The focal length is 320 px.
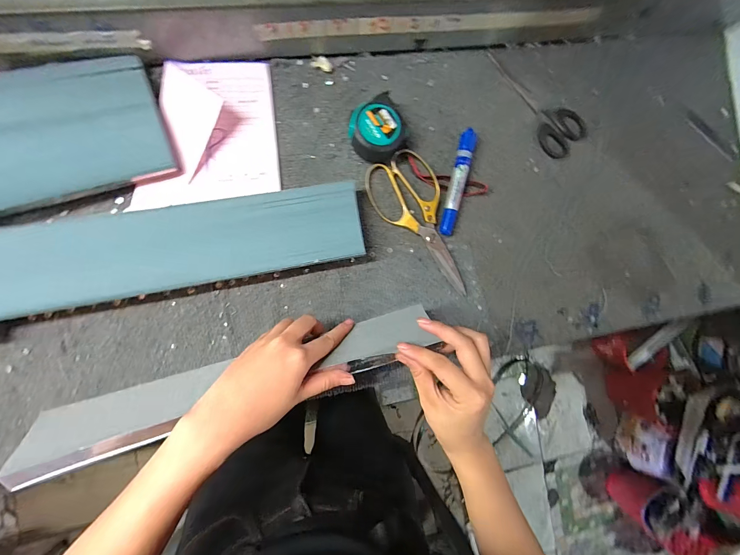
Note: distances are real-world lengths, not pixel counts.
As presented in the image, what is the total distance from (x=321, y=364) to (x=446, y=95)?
0.378 m

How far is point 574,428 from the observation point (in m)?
1.615

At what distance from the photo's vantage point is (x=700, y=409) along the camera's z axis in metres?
1.285

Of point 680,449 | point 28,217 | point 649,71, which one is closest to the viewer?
point 28,217

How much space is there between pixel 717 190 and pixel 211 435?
75.2 cm

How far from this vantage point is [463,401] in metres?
0.290

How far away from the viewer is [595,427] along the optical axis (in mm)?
1672

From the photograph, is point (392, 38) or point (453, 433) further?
point (392, 38)

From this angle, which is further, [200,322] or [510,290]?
[510,290]

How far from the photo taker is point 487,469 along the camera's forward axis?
0.324 metres

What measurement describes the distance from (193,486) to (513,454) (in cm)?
167.9

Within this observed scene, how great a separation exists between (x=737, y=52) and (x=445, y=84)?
0.488 meters

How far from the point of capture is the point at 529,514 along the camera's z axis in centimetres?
154.8

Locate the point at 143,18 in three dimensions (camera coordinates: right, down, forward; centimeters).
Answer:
(-21.9, -25.1, 31.3)

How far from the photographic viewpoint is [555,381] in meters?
1.616

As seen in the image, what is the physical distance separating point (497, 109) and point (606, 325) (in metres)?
0.342

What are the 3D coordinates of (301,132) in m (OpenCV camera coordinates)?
(-0.085, -0.178, 0.399)

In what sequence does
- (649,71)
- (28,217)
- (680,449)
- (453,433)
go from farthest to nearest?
(680,449), (649,71), (28,217), (453,433)

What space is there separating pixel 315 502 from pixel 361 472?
0.096 m

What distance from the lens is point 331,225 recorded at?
1.196 feet

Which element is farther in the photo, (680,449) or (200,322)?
(680,449)

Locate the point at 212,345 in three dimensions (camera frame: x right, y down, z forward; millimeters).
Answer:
(-186, 80, 383)

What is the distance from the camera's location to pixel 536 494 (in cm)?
156.6
